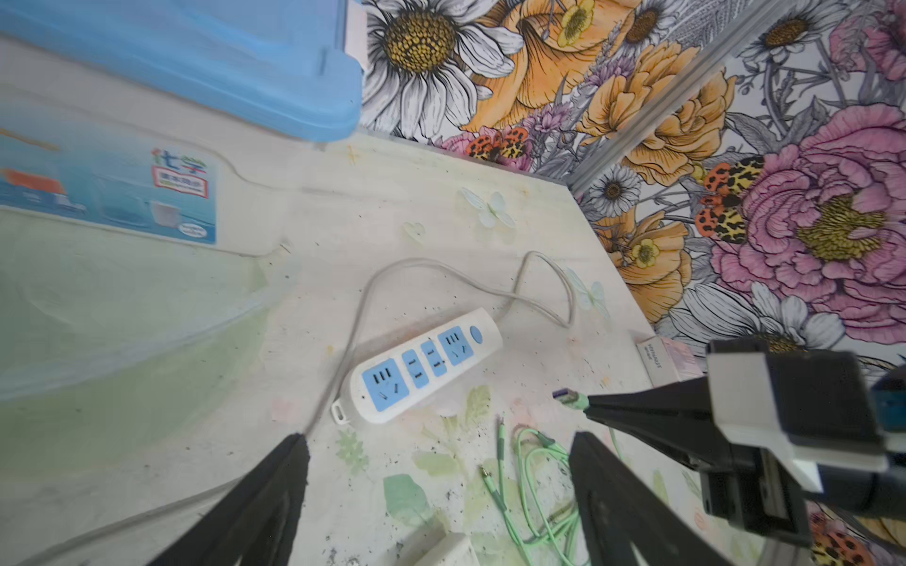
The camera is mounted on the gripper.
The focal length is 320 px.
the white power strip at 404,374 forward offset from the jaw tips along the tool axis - 155 mm
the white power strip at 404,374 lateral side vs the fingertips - left
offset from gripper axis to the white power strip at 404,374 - left 36 mm and down 117 mm
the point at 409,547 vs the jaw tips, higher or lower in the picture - lower
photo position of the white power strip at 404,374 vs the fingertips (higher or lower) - higher
